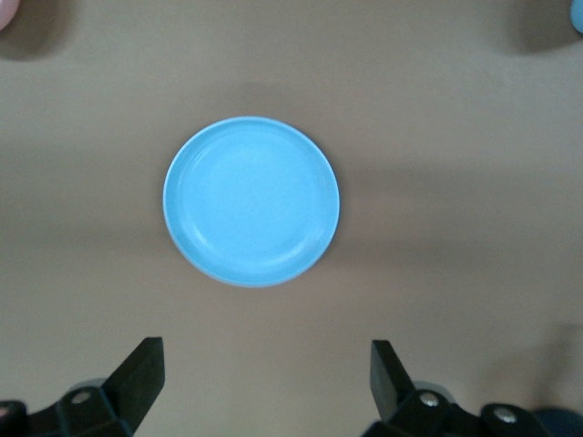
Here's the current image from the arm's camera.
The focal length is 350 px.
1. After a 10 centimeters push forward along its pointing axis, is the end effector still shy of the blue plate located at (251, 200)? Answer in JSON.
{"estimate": true}
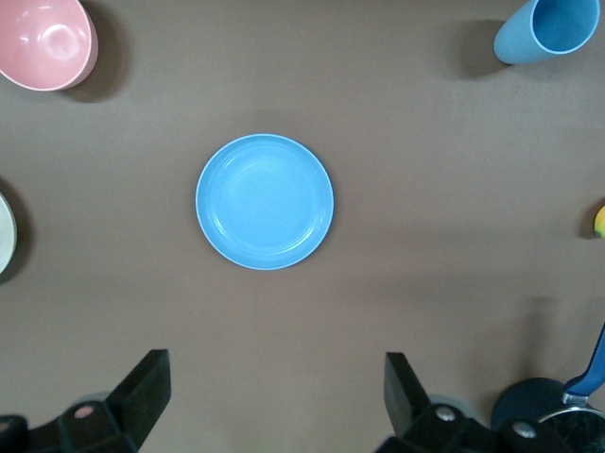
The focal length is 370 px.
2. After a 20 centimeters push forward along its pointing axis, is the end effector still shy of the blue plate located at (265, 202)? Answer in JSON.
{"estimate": true}
